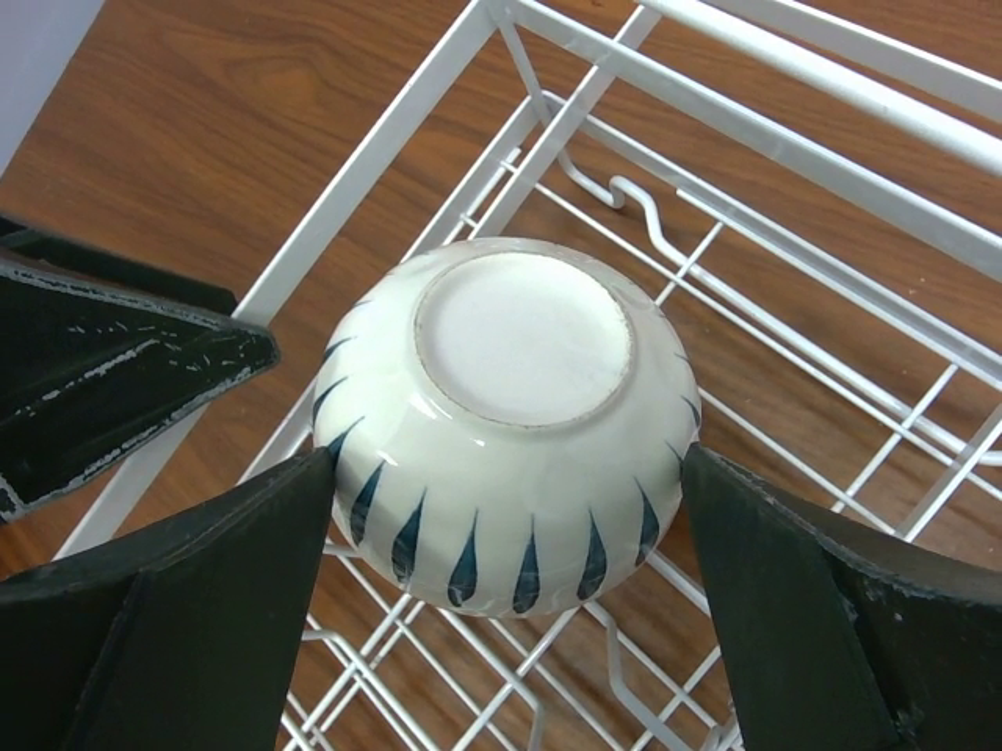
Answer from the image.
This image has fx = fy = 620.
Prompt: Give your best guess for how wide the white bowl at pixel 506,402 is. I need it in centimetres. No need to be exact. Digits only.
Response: 9

